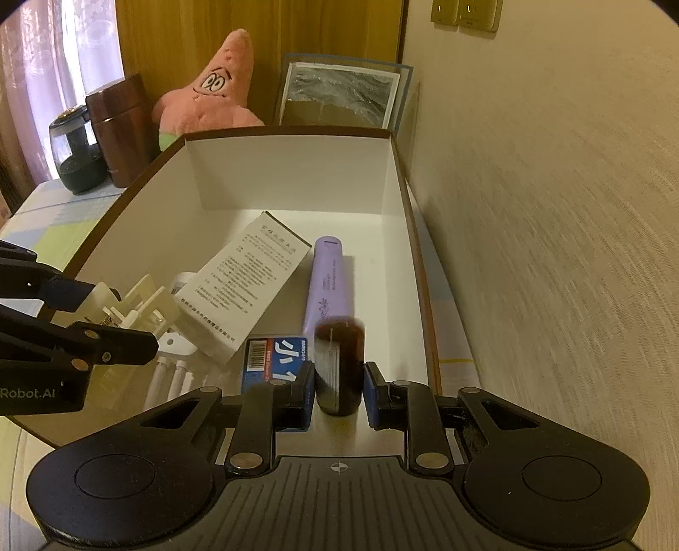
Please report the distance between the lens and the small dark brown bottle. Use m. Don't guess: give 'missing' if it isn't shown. 0.132 metres
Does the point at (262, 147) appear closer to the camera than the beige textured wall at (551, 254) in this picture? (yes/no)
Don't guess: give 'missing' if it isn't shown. no
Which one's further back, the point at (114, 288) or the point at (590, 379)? the point at (114, 288)
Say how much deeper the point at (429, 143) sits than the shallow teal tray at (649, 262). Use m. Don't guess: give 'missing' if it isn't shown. missing
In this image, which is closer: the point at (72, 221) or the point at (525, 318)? the point at (525, 318)
